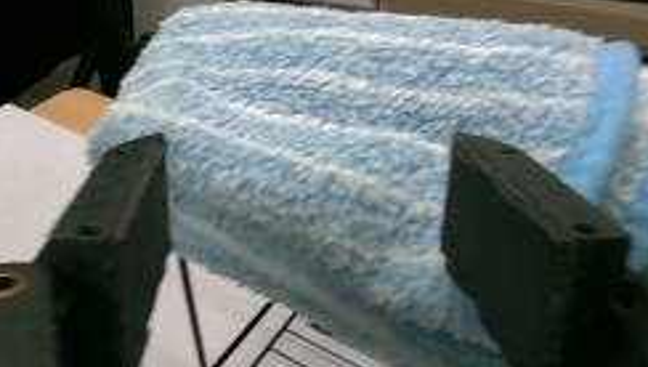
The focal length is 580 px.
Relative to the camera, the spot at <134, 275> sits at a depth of 75 millimeters.
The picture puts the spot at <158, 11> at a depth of 1898 millimeters.
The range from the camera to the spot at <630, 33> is 1281 millimeters.
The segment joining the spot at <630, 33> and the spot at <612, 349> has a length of 1393 millimeters.
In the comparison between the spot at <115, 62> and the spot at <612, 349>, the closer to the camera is the spot at <612, 349>.
